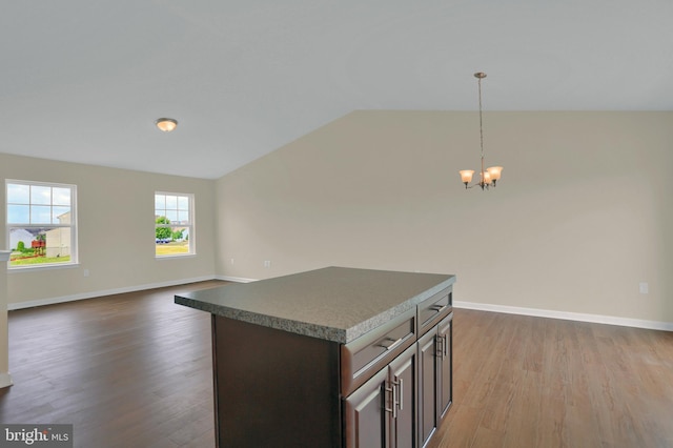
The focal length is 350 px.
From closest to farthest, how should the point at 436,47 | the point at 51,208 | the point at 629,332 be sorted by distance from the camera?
the point at 436,47
the point at 629,332
the point at 51,208

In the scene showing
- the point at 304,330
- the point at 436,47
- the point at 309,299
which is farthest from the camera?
the point at 436,47

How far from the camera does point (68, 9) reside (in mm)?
2547

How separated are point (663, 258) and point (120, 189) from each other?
25.9 feet

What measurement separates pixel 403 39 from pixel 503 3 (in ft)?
2.99

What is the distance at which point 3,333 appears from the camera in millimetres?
2627

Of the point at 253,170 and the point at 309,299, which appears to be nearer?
the point at 309,299

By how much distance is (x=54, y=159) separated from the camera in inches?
211

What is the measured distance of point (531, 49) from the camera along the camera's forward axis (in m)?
2.87

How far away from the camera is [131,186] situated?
6336mm

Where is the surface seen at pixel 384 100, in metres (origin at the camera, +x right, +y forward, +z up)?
(0.67, 4.87, 1.73)

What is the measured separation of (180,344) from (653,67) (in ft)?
16.2

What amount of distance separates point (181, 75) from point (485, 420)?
4.11 meters

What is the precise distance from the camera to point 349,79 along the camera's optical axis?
4223mm

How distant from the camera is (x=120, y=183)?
6.17 metres

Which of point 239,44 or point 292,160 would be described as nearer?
point 239,44

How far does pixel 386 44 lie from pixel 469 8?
89 cm

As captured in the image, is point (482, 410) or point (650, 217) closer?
point (482, 410)

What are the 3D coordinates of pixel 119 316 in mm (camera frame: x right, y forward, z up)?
(-2900, 4641, -1229)

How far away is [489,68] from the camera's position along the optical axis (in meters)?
3.35

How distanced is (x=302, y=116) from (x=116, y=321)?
12.6 ft

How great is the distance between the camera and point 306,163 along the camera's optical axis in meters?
6.41

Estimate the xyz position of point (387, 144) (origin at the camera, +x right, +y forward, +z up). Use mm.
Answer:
(814, 5547, 1268)
